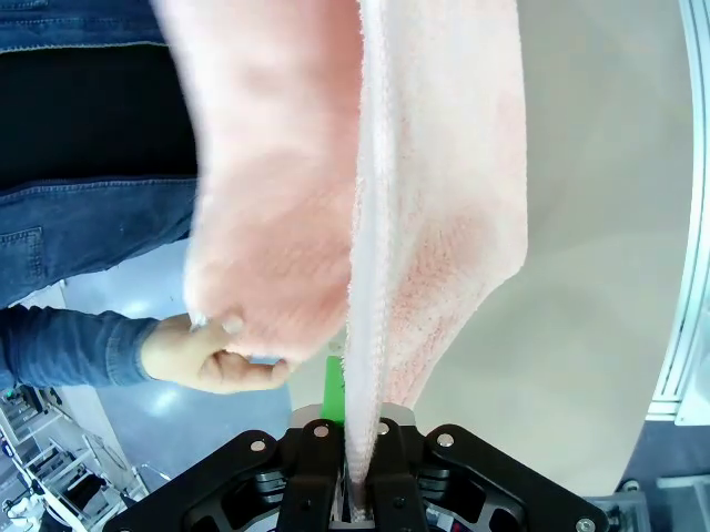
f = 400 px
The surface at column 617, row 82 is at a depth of 0.36 m.
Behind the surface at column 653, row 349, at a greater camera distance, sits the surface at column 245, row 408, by 1.64 m.
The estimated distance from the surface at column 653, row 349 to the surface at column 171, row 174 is 0.67 m.
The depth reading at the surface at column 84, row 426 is 3.27 m.
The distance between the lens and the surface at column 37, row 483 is 2.69 m.
